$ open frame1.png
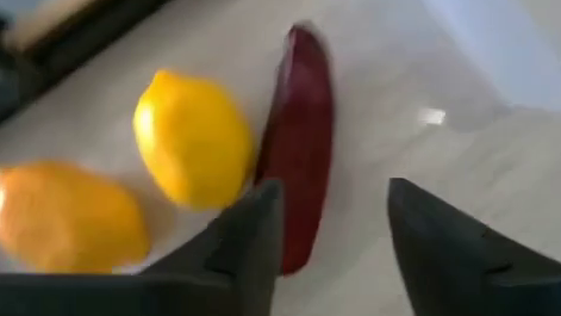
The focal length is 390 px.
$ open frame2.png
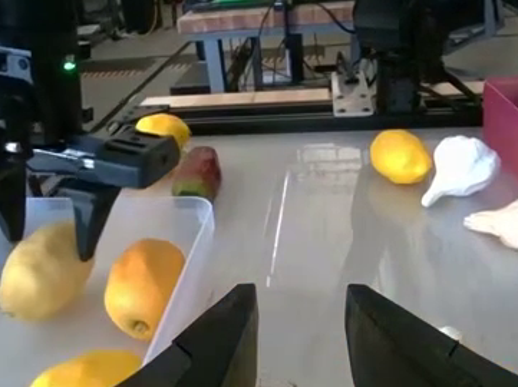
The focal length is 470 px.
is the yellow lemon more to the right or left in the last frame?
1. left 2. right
2
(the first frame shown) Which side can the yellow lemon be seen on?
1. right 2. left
2
